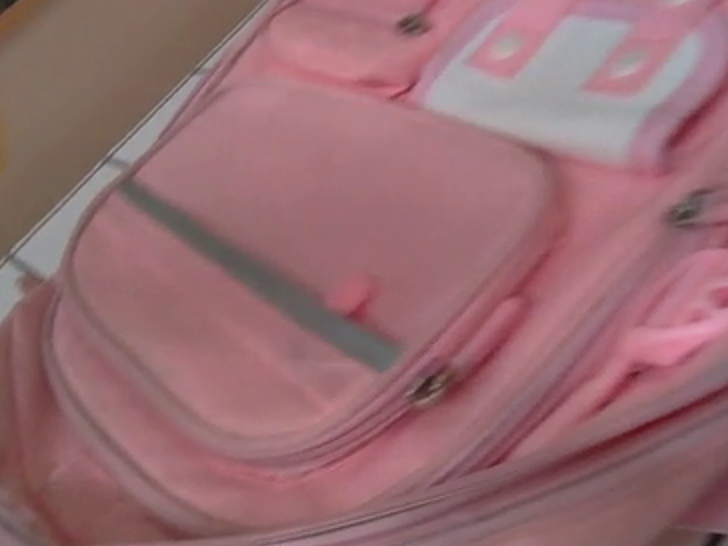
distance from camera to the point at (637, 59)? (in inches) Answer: 10.6
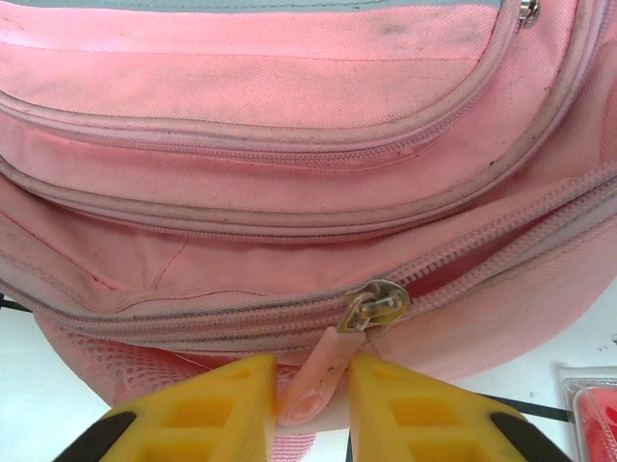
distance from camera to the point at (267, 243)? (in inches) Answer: 5.2
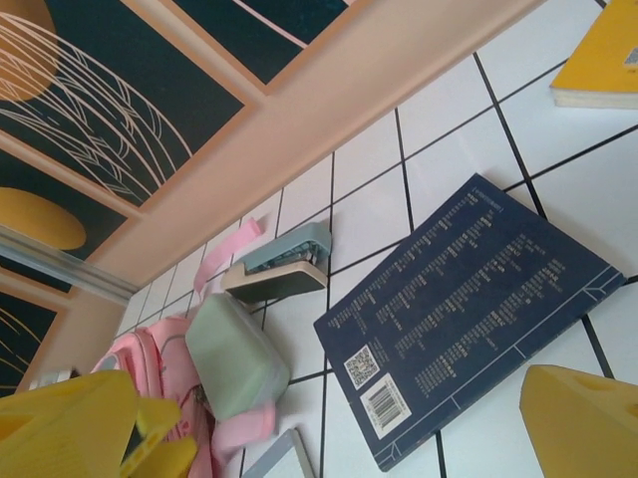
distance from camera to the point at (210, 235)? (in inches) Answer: 29.0
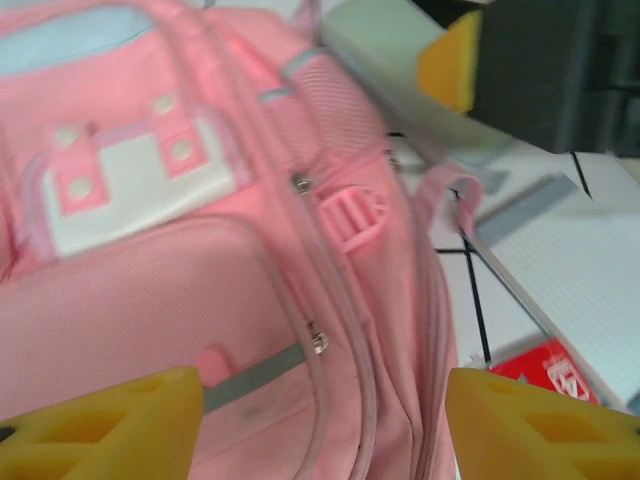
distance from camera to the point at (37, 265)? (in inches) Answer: 7.9
